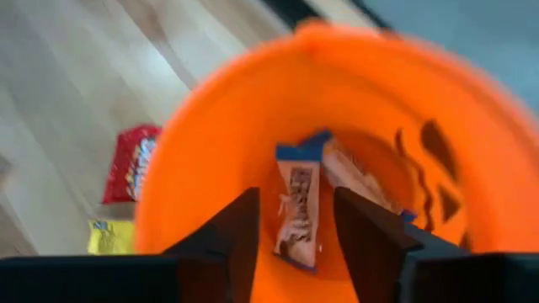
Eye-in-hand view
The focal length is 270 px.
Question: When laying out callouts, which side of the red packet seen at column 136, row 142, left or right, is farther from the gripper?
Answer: Left.

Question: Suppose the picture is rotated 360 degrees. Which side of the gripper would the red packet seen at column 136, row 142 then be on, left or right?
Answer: Left.

